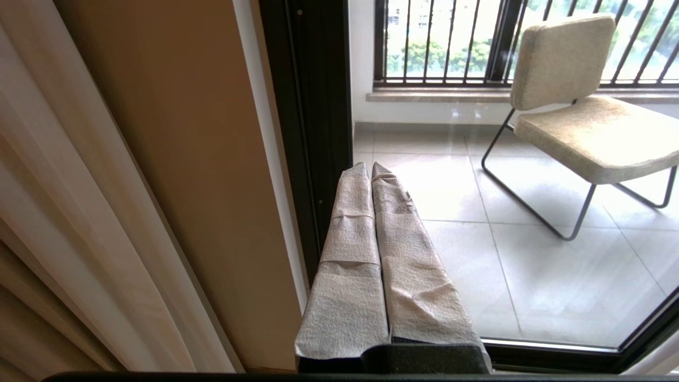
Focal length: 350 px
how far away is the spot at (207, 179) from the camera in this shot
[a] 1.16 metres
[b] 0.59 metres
[b]
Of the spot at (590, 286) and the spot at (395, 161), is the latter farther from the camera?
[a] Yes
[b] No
[a]
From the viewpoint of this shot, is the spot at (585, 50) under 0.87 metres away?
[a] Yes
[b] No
[b]
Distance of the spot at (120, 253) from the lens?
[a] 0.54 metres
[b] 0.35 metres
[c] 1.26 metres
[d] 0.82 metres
[a]
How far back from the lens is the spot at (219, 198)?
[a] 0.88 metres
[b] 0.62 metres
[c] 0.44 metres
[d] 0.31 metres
[b]
